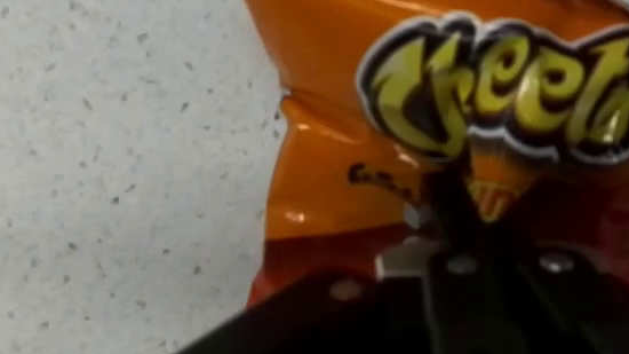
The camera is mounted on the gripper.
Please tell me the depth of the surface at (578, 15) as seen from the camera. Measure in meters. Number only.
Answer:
0.139
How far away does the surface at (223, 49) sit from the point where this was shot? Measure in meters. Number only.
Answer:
0.246
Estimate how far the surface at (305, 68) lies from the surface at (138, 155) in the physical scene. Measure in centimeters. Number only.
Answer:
11.2
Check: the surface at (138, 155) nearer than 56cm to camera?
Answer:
yes
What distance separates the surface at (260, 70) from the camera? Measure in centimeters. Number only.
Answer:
24.8
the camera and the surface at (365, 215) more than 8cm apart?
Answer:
yes
